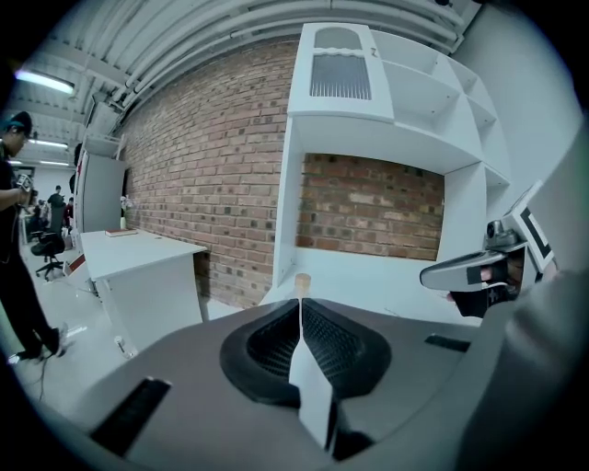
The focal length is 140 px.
Query: Depth to the stopper at (301, 282), please. Round it.
Result: About 25 centimeters
Query: Find the real distance, not the image one, between the surface at (359, 235) and the stopper at (301, 282). Round it.
Result: About 48 centimeters
Query: The surface at (252, 155) or the surface at (278, 279): which one is farther away from the camera?
Result: The surface at (252, 155)
Query: what depth is the surface at (359, 235) at
Round it.
Result: About 63 centimeters
